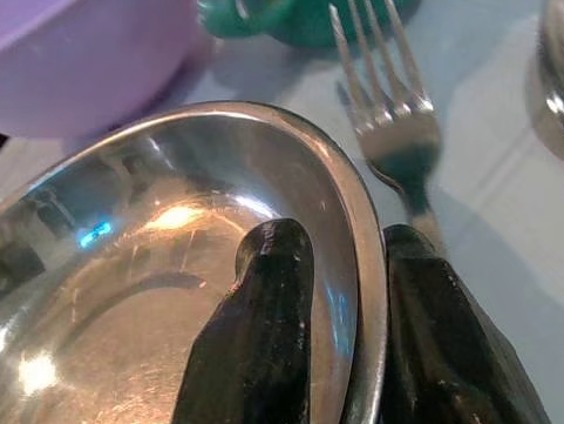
The fork seen at (393, 128): more than 200 millimetres from the lens or not? True or false? Answer: False.
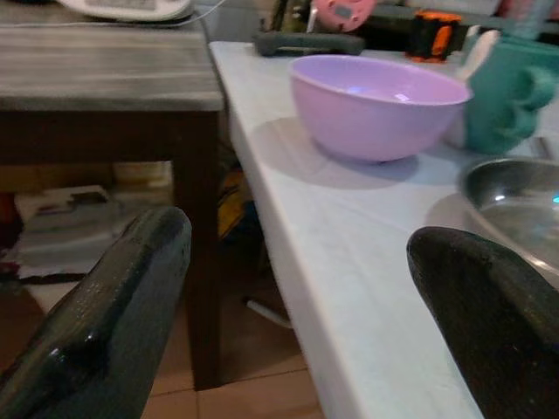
The lilac bowl seen at (378, 103): more than 93 millimetres from the lens or not? True or false? Answer: True.
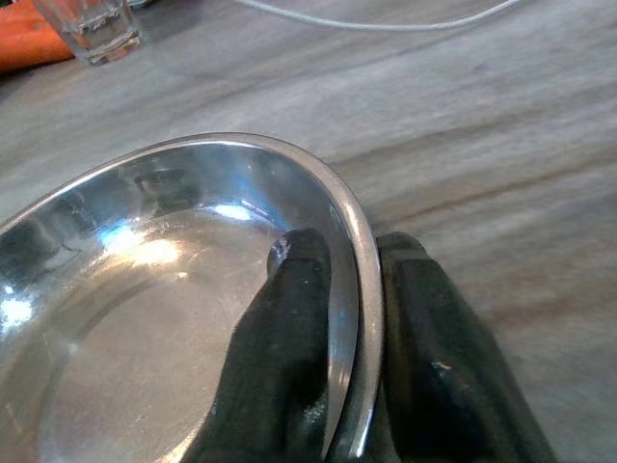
The plate seen at (145, 317): more than 200 millimetres from the lens or not? True or false? Answer: False.
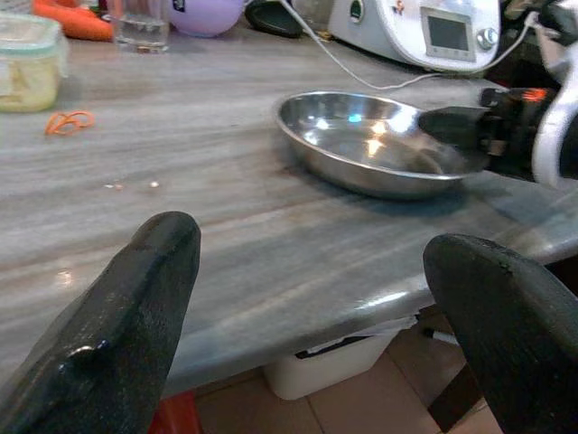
Point (45, 146): more than 500 millimetres from the lens or not? True or false? Answer: False.
